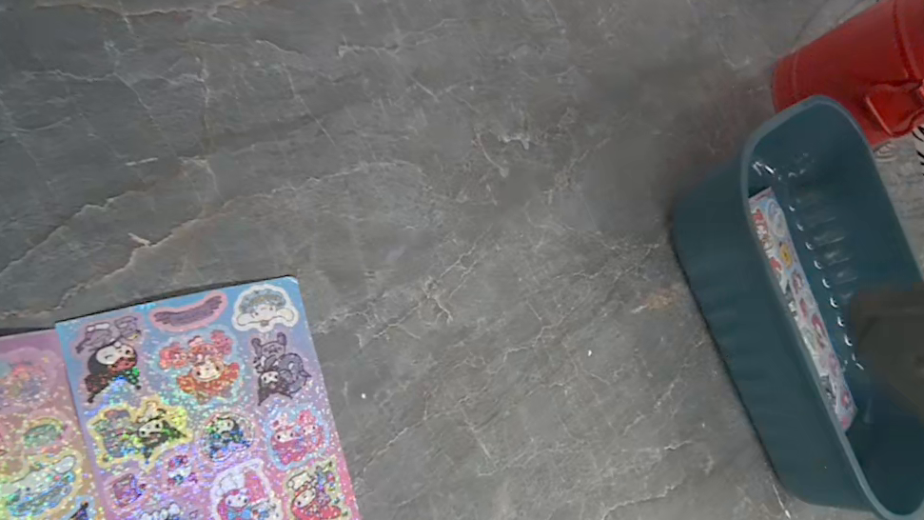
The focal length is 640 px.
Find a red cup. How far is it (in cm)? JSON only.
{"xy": [902, 66], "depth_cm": 43.3}
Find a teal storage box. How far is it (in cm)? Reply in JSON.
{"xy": [838, 232], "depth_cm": 48.0}
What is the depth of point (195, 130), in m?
0.27
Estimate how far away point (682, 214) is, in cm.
40.3
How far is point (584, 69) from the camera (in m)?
0.40
